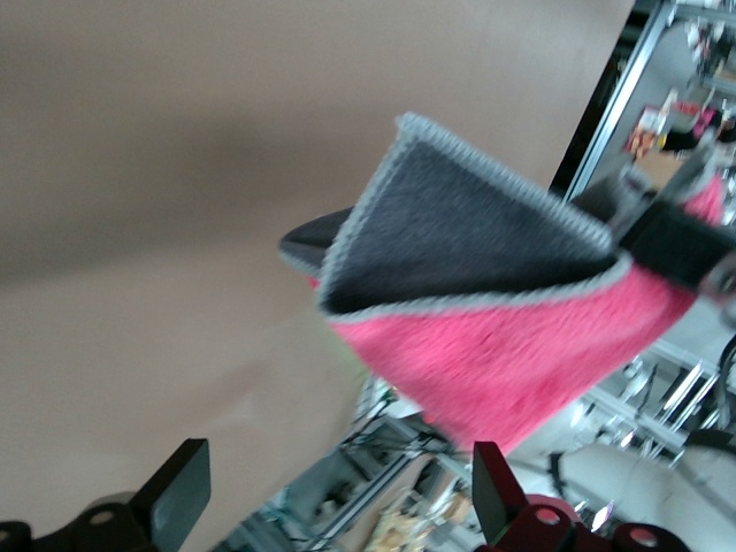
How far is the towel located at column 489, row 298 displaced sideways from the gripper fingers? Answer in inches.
2.5 inches right
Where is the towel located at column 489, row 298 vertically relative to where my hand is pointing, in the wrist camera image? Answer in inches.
2.0 inches up
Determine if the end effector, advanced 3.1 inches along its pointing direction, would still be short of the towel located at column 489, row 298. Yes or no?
no
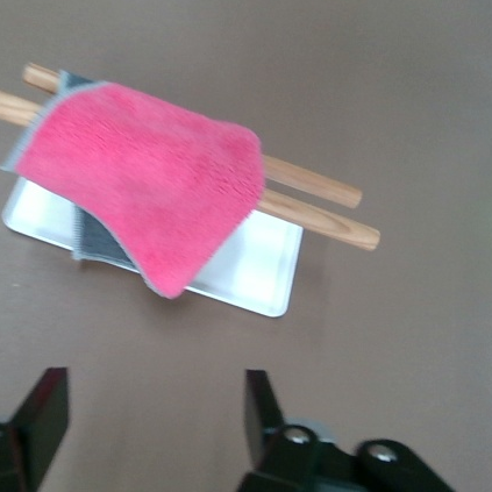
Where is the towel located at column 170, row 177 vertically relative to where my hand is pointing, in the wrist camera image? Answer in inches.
3.0 inches up
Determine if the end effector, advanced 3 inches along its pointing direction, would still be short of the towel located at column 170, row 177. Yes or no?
yes
